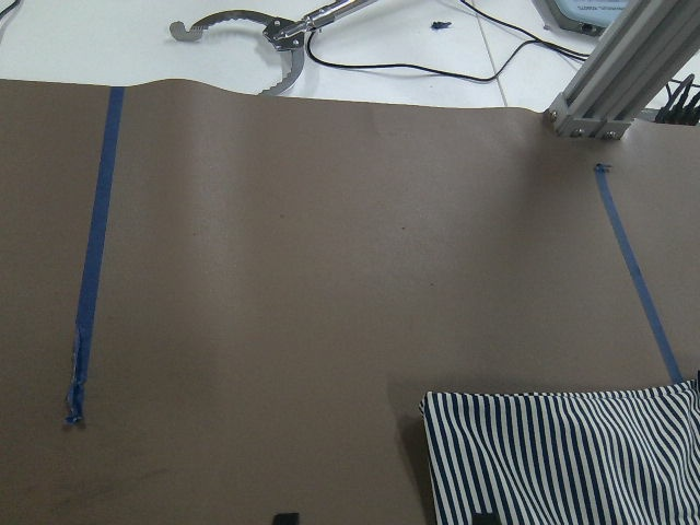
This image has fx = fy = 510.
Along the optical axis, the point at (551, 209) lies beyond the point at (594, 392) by 7 centimetres.
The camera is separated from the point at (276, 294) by 34 centimetres.
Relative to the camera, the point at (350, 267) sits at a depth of 36 centimetres.
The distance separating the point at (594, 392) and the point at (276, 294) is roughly 23 centimetres.
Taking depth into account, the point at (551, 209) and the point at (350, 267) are 18 centimetres apart.
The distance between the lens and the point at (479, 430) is 31 centimetres.
